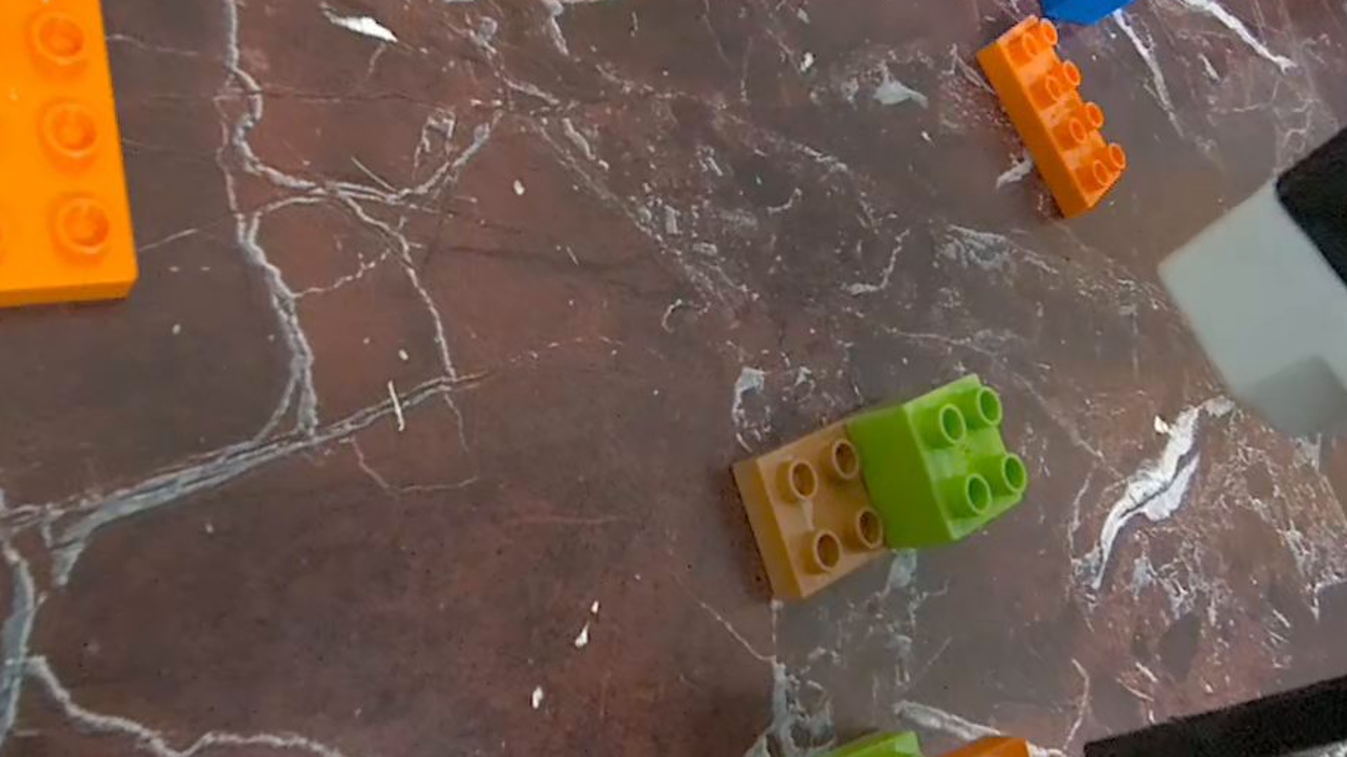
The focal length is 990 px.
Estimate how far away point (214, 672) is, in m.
0.168
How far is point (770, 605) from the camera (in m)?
0.235
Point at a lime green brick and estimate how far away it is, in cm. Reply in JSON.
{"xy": [930, 444], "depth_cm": 23.5}
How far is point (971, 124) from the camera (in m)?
0.336
